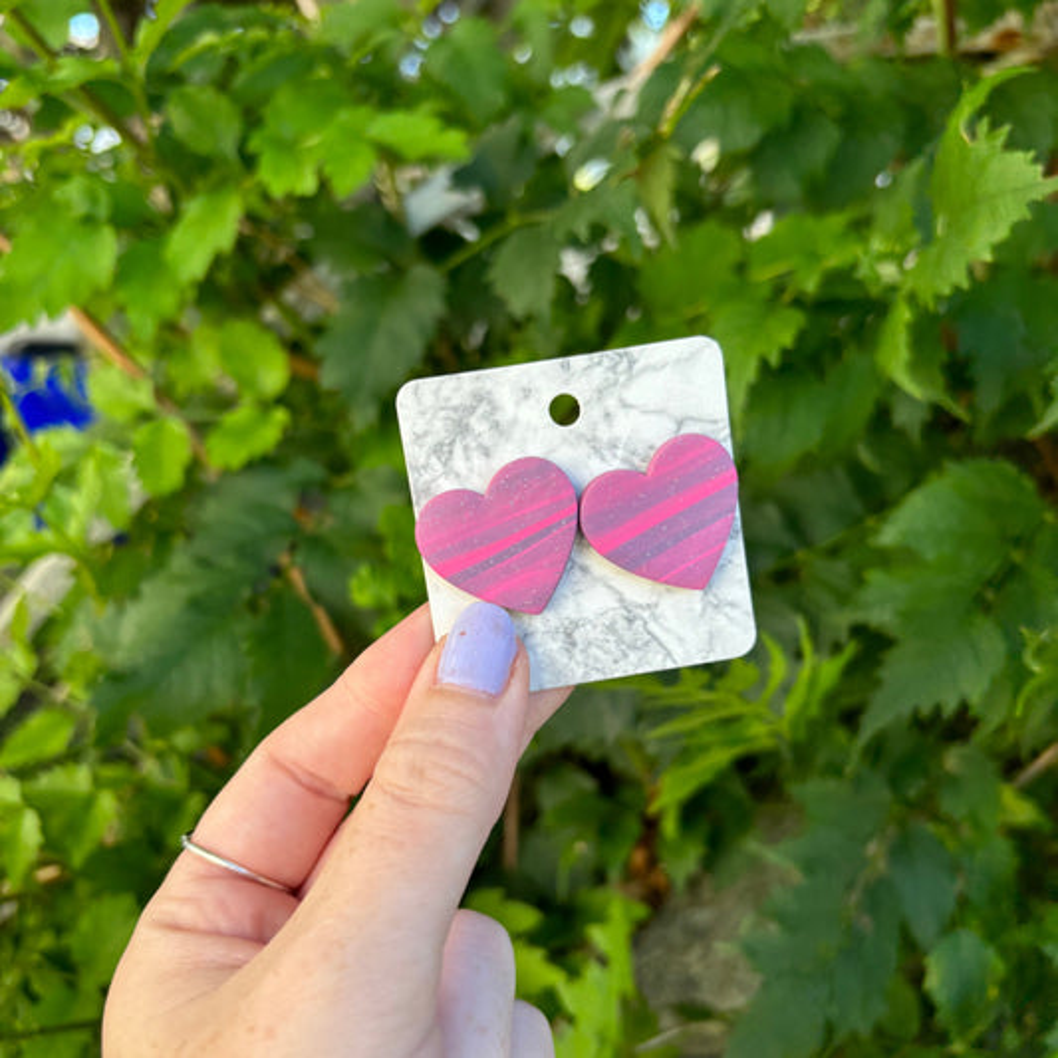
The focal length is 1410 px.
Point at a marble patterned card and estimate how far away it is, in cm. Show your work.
Position in the image: (588, 449)
Opposite edges: (513, 370), (683, 663)
Span in pixels = sqrt((683 - 513)**2 + (663 - 370)**2) = 339 px
Physical span ~ 5.3 cm
Depth = focal length * physical span / span in pixels = 1410 * 5.3 / 339 = 22.0 cm
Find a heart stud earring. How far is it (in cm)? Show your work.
Position in the image: (665, 513)
Opposite edges: (596, 550), (735, 473)
Span in pixels = sqrt((735 - 596)**2 + (550 - 473)**2) = 159 px
Physical span ~ 2.4 cm
Depth = focal length * physical span / span in pixels = 1410 * 2.4 / 159 = 21.3 cm
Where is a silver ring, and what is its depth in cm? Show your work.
Position in the image: (233, 866)
Opposite edges: (181, 840), (292, 894)
Span in pixels = sqrt((292 - 181)**2 + (894 - 840)**2) = 123 px
Physical span ~ 2.0 cm
Depth = focal length * physical span / span in pixels = 1410 * 2.0 / 123 = 22.9 cm
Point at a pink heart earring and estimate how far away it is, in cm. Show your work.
Position in the image: (505, 534)
Opposite edges: (427, 562), (576, 507)
Span in pixels = sqrt((576 - 427)**2 + (562 - 507)**2) = 159 px
Physical span ~ 2.4 cm
Depth = focal length * physical span / span in pixels = 1410 * 2.4 / 159 = 21.3 cm
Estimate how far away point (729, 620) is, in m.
0.219
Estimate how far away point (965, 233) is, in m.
0.222
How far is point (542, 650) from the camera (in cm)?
21.5
